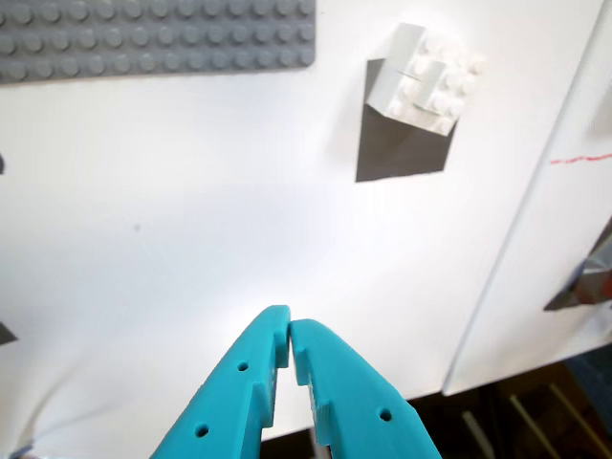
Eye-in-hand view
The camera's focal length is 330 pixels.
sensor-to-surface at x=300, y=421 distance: 27.9 cm
